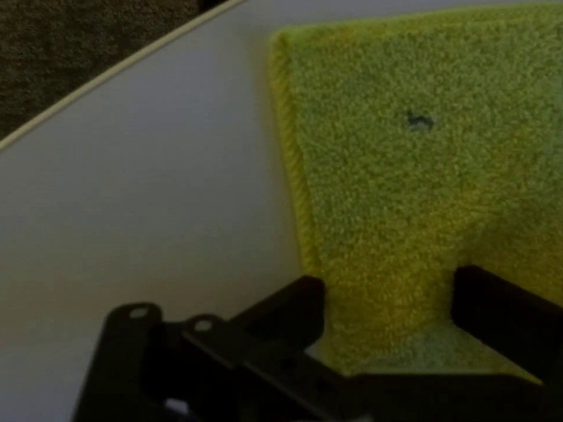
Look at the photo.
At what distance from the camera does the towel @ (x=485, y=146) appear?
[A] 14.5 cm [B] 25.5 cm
A
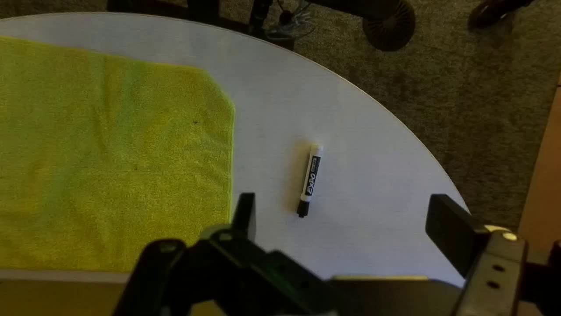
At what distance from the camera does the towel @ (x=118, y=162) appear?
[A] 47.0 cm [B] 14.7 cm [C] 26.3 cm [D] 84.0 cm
A
